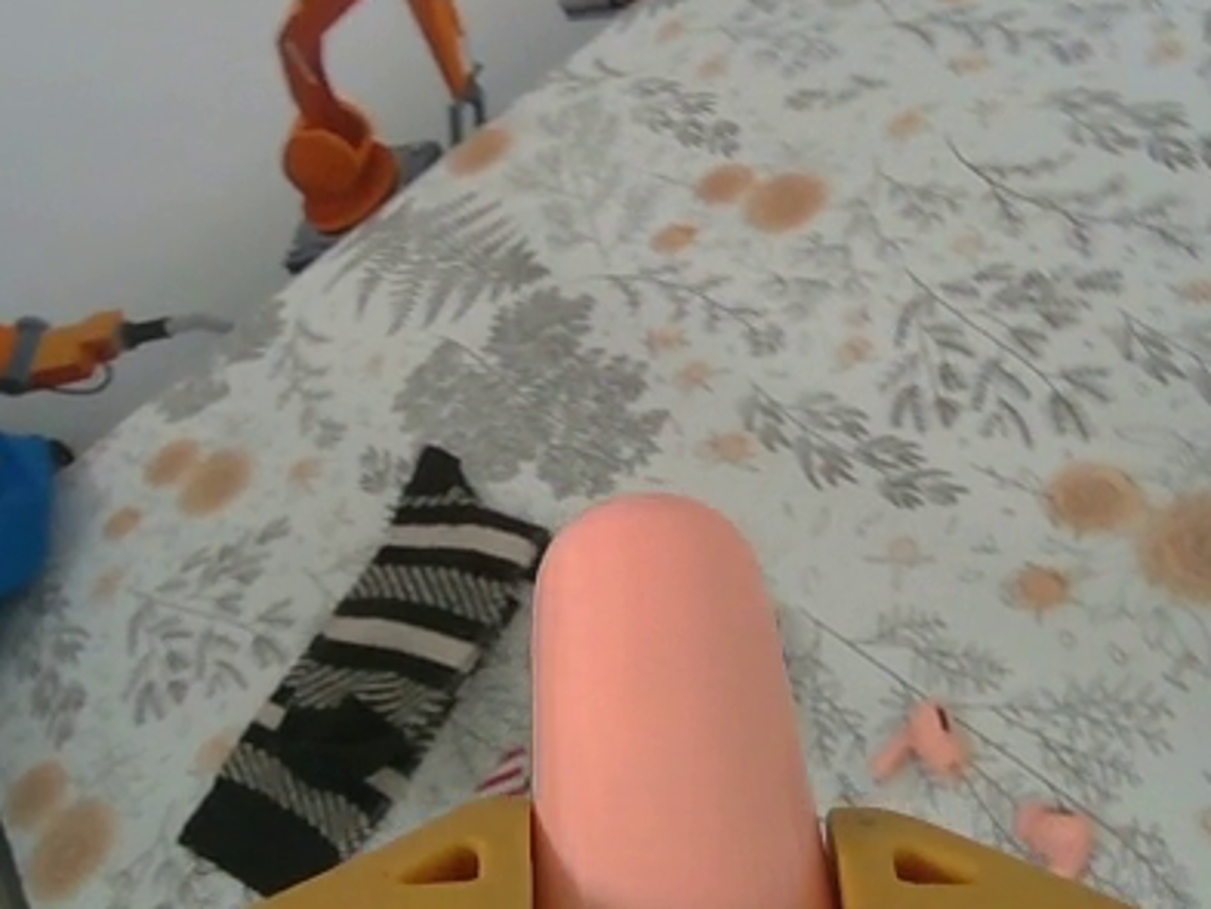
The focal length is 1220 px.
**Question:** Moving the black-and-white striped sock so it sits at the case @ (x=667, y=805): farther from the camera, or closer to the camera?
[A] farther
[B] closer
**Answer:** B

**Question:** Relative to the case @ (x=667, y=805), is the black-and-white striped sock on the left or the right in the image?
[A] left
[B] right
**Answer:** A

